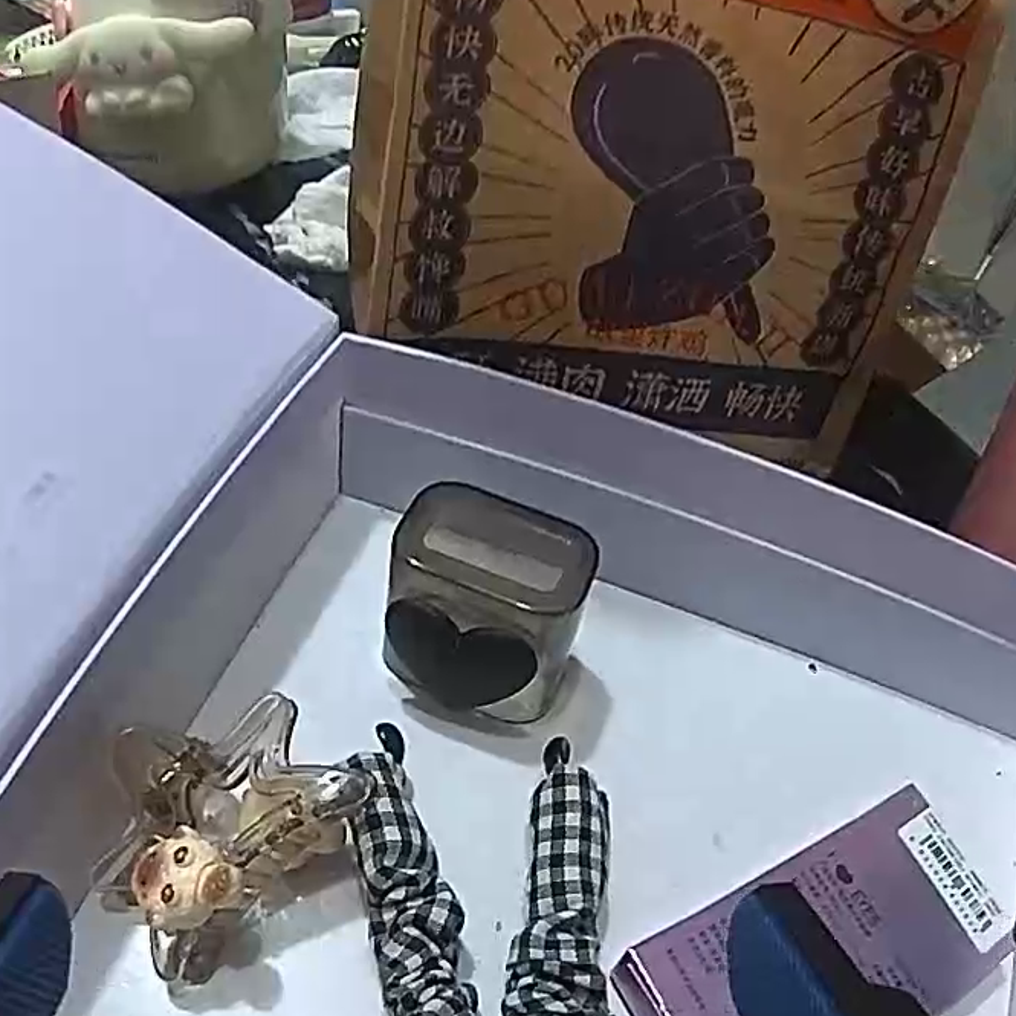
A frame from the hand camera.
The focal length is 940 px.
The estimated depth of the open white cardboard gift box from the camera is 22 centimetres.
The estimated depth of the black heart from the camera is 20 centimetres.
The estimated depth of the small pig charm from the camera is 17 centimetres.
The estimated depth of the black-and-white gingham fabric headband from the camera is 16 centimetres.
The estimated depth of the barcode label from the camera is 19 centimetres.
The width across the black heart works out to 4 centimetres.
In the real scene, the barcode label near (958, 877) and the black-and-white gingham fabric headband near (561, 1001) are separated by 10 centimetres, point to point.
